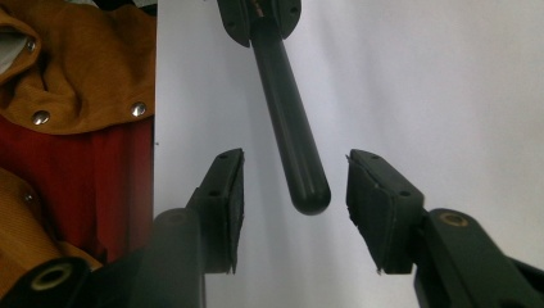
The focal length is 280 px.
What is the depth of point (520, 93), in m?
0.156
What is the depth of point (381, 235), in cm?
7.4
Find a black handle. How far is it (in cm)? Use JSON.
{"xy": [303, 168], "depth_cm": 8.1}
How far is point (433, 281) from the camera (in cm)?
6.1
